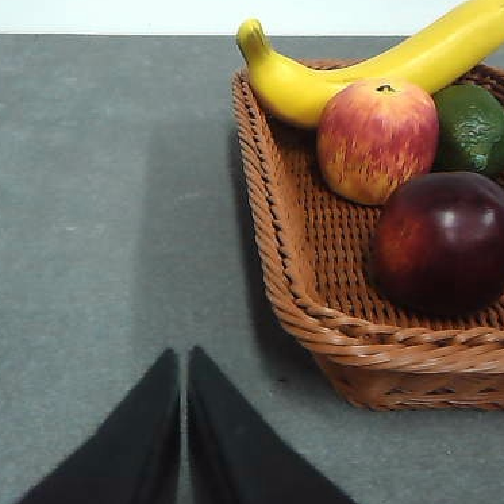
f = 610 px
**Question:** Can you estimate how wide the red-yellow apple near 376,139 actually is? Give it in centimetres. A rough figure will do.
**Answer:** 7

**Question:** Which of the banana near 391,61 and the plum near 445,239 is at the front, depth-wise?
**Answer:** plum

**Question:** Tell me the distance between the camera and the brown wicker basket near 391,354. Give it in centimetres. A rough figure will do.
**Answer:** 21

